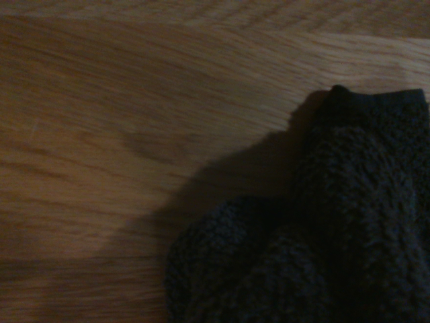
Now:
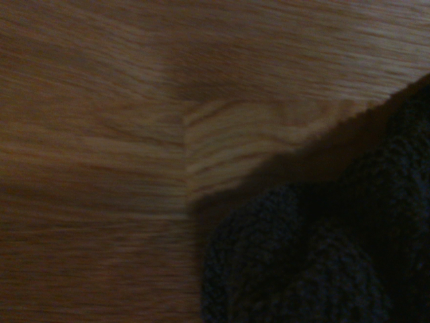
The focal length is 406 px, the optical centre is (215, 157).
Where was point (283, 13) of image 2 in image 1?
out of view
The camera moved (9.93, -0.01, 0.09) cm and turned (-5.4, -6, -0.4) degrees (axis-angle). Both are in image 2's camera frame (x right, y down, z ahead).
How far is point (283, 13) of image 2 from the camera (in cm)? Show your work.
Same point in image 1: out of view, so can't triangulate
Estimated depth: about 18.2 cm
